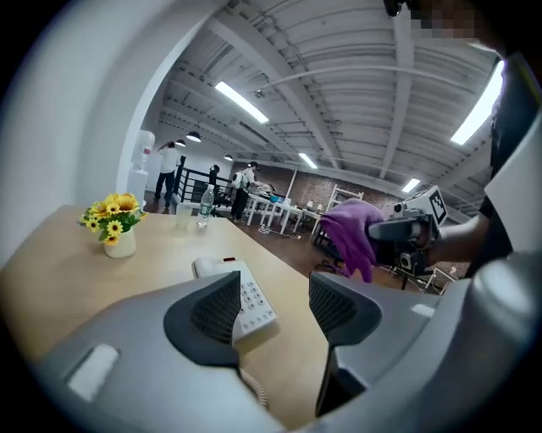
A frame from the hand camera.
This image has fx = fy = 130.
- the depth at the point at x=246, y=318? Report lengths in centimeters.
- 23.4 centimeters from the camera.
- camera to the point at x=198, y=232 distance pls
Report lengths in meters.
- About 0.585 meters from the camera.
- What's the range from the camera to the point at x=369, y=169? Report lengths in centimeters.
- It's about 363.6 centimeters away.
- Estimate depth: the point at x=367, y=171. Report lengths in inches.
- That's 150.5 inches.
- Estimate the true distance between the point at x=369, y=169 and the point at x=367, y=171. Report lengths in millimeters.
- Roughly 202 millimeters in a straight line.
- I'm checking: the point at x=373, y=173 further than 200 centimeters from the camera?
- yes
